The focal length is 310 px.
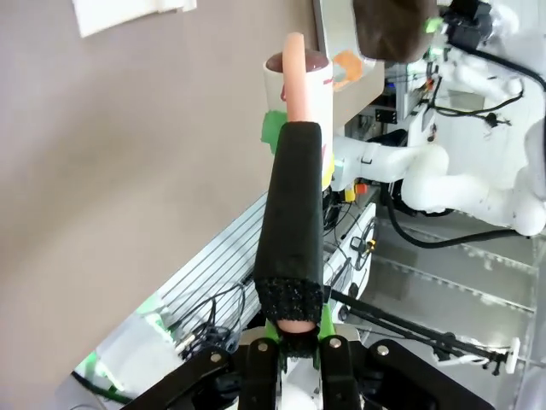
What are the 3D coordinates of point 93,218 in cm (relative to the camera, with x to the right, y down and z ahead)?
(-20.3, 1.0, 30.6)

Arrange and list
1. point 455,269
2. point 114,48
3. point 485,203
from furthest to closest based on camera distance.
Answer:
point 455,269
point 485,203
point 114,48

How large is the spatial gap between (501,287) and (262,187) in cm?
345.2

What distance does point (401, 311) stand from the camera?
112.32 inches

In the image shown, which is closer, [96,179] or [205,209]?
[96,179]

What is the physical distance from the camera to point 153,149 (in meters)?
0.349

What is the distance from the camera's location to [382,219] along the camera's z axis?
12.351 feet

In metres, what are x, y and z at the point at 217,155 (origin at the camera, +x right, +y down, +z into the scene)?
(-0.083, -0.078, 0.440)

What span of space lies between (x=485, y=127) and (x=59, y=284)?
3861 millimetres

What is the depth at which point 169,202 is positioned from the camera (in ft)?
1.287

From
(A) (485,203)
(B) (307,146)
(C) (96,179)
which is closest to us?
(B) (307,146)

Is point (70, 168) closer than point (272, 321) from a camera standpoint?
No

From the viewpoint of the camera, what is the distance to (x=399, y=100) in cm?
179.1

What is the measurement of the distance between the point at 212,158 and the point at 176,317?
39.9cm

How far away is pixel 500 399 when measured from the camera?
1896mm

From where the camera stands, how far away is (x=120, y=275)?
356mm

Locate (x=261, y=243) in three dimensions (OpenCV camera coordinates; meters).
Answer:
(-0.004, 0.010, 0.090)

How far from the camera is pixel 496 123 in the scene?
1.824 meters

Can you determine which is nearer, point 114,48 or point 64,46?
point 64,46

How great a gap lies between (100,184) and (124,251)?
0.095 metres

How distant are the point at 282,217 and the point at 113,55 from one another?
0.293m

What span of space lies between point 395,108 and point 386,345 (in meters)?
2.047

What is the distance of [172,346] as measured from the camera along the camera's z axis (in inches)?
20.16
